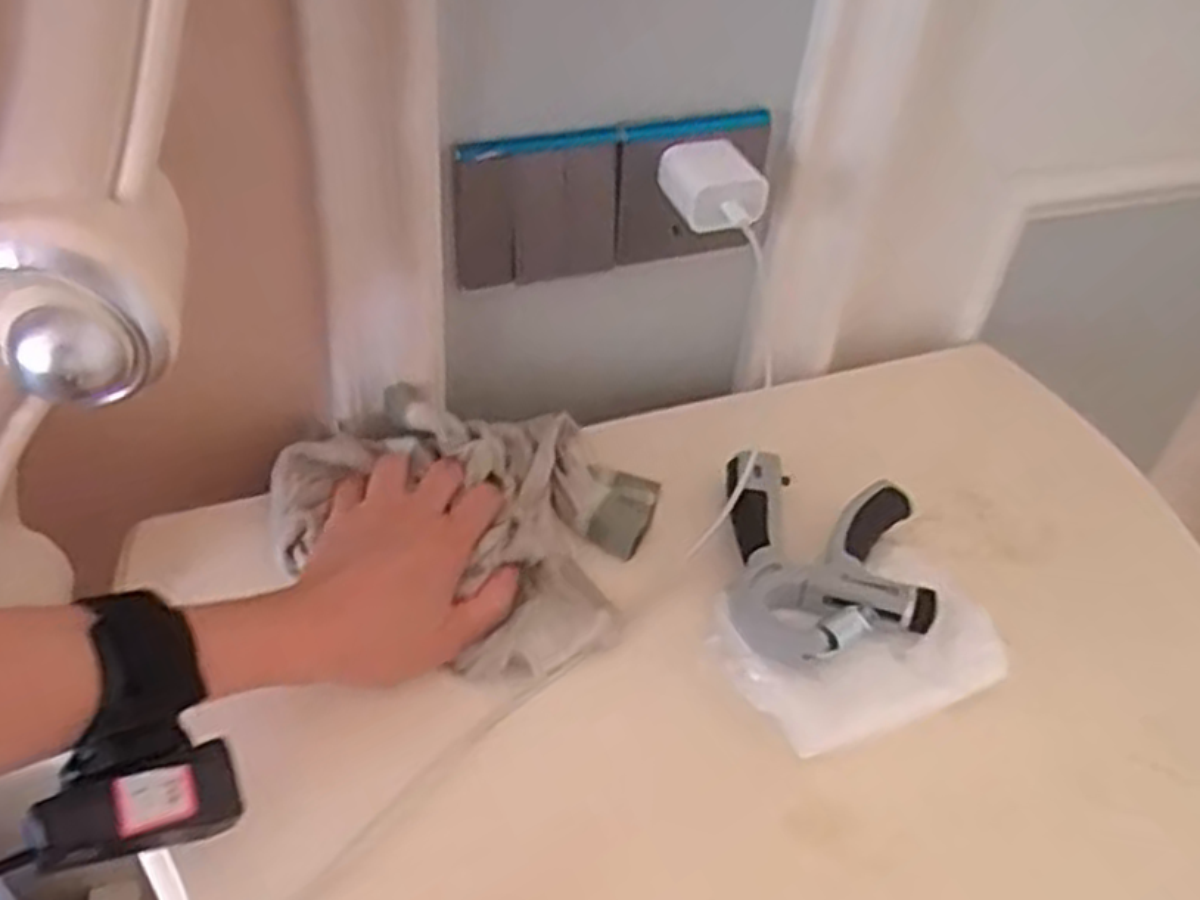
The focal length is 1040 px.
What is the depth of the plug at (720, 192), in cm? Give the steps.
Edge pixels: (658, 184), (768, 184)
Actual span ≈ 5.8 cm
Span in pixels = 768 - 658 = 110 px
Distance = focal length × actual span / span in pixels = 1040 × 5.8 / 110 = 54.8 cm
